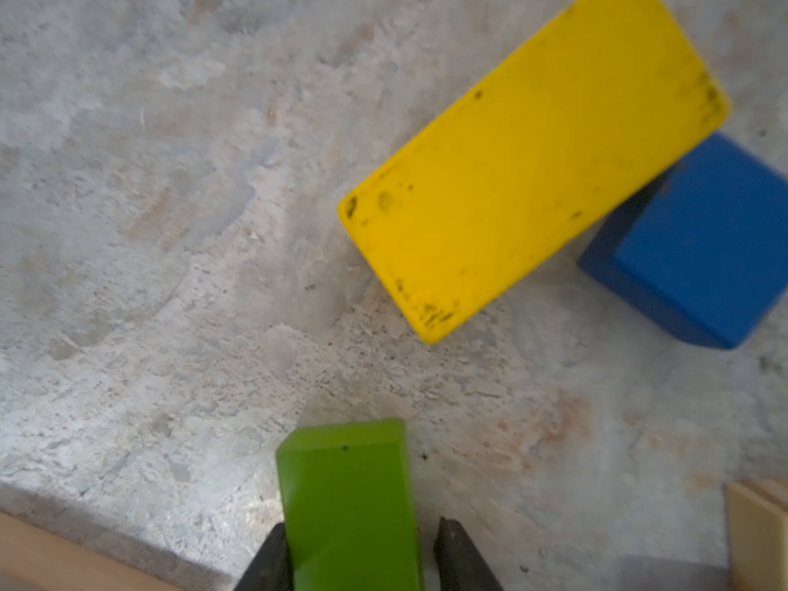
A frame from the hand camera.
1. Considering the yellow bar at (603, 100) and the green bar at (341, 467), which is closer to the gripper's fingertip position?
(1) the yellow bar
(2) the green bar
(2) the green bar
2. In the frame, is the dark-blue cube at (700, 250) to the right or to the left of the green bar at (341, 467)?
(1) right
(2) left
(1) right
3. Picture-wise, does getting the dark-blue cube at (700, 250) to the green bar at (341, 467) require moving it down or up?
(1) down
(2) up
(1) down
